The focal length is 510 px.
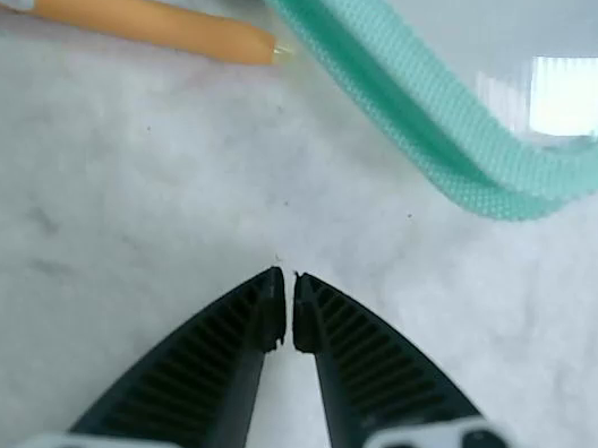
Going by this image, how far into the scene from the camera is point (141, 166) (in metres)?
0.159

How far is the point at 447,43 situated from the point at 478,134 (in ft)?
0.125

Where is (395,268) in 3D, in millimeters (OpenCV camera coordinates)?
(30, 14, 157)

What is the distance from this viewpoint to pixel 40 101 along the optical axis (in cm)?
16.1

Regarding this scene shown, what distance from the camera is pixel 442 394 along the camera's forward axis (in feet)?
0.299

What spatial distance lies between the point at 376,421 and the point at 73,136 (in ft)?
0.411

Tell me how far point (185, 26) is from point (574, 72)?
12.3 cm

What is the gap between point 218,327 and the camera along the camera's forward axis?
113 millimetres

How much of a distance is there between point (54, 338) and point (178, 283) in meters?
0.038

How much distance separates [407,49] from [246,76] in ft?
0.166

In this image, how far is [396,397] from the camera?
91mm

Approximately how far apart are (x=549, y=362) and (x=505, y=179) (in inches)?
2.33

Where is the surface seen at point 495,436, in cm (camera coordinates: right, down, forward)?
(3.1, 3.3, 7.8)

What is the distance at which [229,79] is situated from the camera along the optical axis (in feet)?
0.532

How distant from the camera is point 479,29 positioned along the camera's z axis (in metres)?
0.163

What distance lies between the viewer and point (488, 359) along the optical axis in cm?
15.4

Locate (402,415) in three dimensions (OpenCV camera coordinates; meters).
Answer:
(0.018, 0.033, 0.087)

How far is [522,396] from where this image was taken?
152 mm
